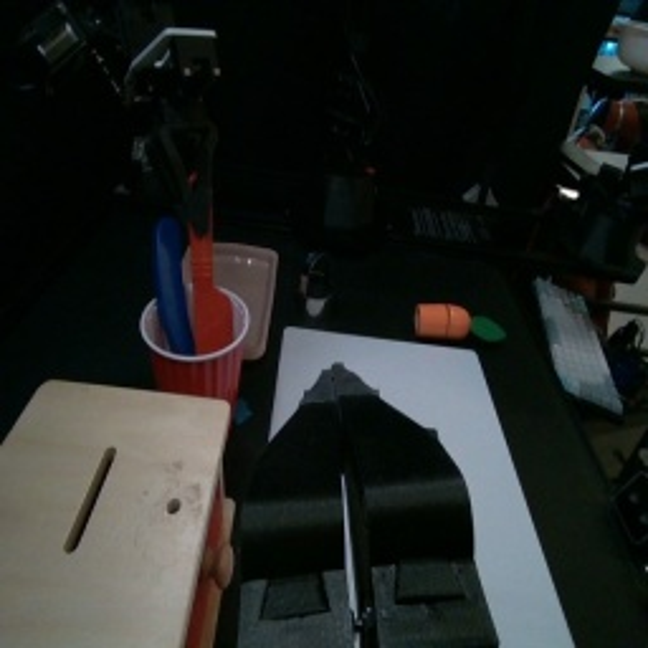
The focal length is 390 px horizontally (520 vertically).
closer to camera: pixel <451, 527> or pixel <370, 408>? Pixel <451, 527>
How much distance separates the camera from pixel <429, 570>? 7.0 centimeters
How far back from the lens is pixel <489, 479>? 38.2 centimeters
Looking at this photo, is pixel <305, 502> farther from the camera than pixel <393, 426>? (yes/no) No
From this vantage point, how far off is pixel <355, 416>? 10.5 centimeters
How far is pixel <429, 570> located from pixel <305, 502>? 2.4 centimeters
